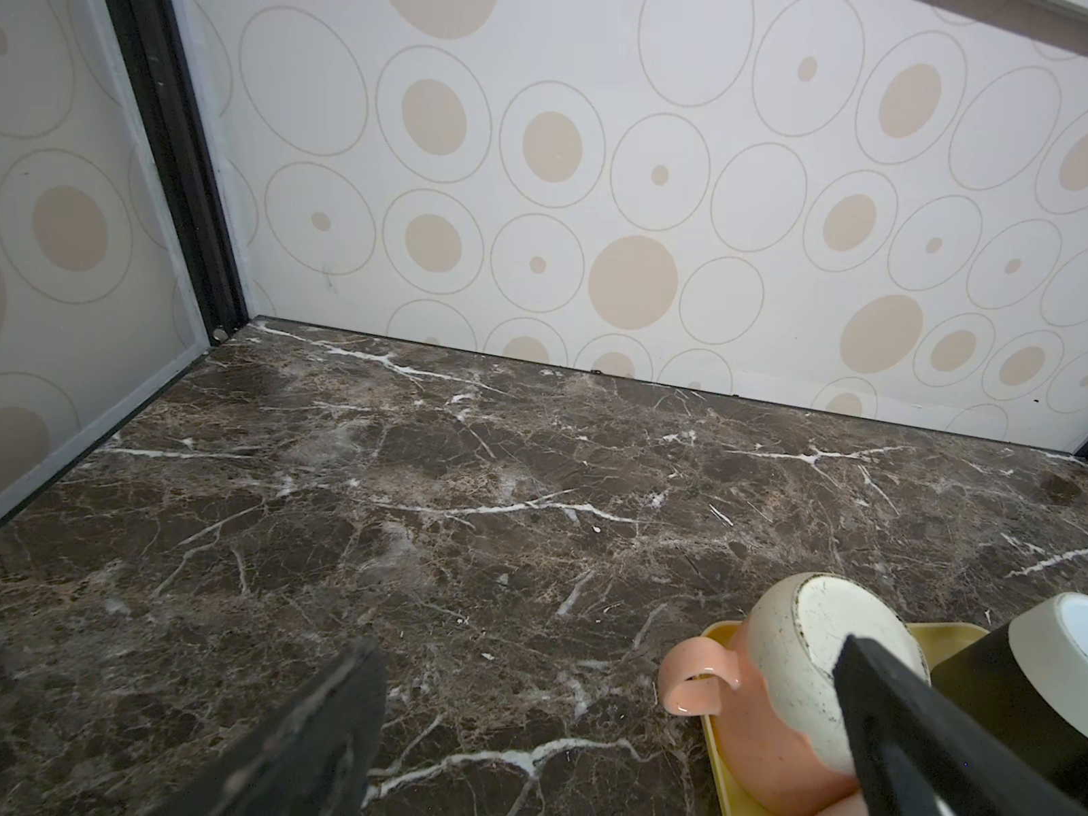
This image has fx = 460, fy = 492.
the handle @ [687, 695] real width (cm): 4.3
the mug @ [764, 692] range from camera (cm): 21.9
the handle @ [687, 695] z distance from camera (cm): 25.0
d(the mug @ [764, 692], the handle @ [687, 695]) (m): 0.048
